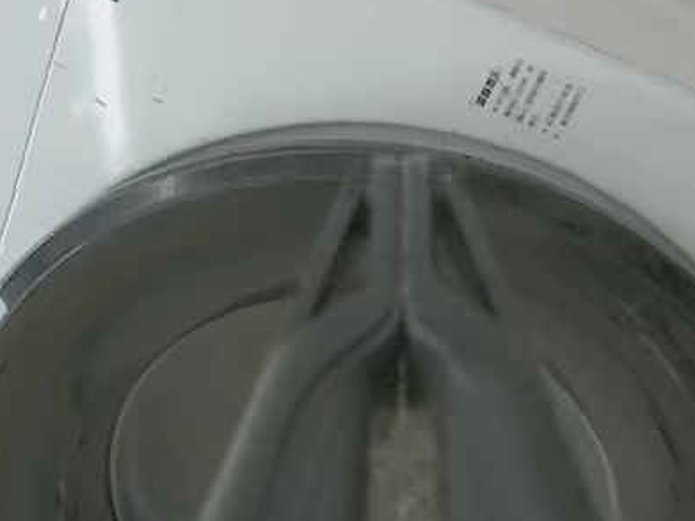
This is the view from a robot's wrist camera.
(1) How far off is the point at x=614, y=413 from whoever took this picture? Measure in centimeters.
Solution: It's 47.3 cm away.
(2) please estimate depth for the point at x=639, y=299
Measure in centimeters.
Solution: Approximately 42.2 cm.
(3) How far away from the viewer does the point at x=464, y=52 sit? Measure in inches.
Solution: Roughly 16.3 in from the viewpoint.
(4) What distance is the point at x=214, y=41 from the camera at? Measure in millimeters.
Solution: It's roughly 429 mm from the lens.
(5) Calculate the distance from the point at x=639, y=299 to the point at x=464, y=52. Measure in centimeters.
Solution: approx 14.5 cm
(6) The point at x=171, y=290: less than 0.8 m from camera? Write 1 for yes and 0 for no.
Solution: 1
